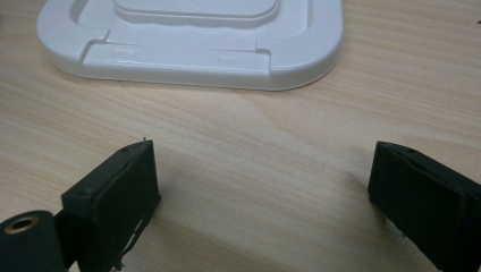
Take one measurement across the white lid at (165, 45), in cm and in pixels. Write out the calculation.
Physical span ≈ 14.7 cm
Endpoints: (44, 45), (338, 45)
Span in pixels = 338 - 44 = 294 px
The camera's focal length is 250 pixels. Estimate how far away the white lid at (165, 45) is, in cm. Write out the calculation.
Depth = focal length · physical span / span in pixels = 250 · 14.7 / 294 = 12.5 cm
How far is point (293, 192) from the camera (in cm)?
10.0
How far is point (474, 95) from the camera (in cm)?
12.2
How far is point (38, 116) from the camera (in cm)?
11.9
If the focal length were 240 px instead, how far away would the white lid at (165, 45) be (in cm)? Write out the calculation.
Depth = focal length · physical span / span in pixels = 240 · 14.7 / 294 = 12.0 cm
